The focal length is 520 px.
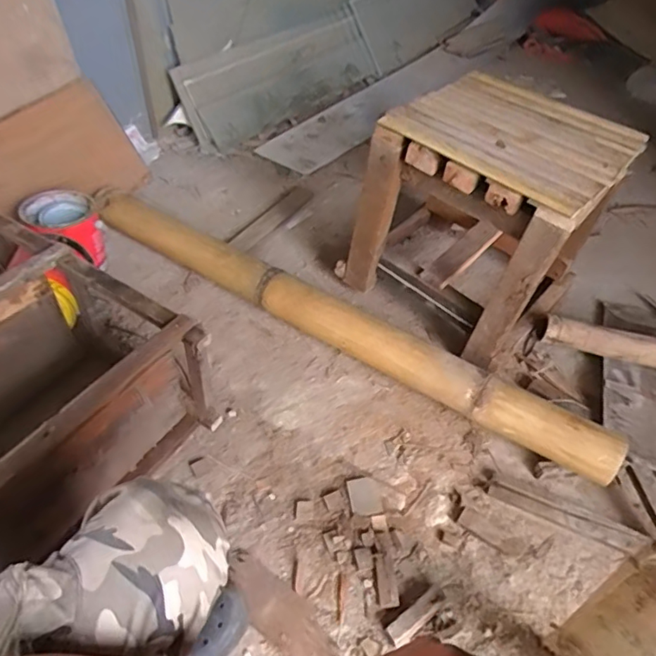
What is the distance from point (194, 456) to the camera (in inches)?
37.36

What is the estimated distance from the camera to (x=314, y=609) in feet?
2.625

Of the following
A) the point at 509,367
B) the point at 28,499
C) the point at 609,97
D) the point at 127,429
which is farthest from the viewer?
the point at 609,97

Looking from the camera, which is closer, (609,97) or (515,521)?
(515,521)

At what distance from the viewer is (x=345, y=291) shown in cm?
123.2

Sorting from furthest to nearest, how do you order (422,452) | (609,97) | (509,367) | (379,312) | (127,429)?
(609,97) > (379,312) > (509,367) > (422,452) > (127,429)

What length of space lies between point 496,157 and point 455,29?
6.214 ft

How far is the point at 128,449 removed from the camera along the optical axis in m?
0.862

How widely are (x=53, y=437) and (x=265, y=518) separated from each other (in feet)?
1.268

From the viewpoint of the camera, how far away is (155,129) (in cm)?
158.8

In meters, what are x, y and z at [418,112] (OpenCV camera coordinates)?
(0.165, -0.394, 0.949)

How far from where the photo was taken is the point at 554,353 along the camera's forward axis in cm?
112.3

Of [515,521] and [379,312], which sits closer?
[515,521]

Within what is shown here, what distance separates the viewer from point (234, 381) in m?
1.053

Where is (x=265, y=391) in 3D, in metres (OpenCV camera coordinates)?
(-0.124, 0.127, 1.038)

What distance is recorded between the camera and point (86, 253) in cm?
109.0

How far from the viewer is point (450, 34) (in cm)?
237.0

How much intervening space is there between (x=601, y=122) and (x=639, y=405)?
0.548 m

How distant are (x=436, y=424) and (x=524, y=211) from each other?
0.417m

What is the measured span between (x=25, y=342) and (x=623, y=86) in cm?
239.0

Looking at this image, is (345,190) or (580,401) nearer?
(580,401)

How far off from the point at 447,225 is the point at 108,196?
2.797 feet

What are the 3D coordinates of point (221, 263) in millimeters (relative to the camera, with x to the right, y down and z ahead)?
(-230, -139, 1122)
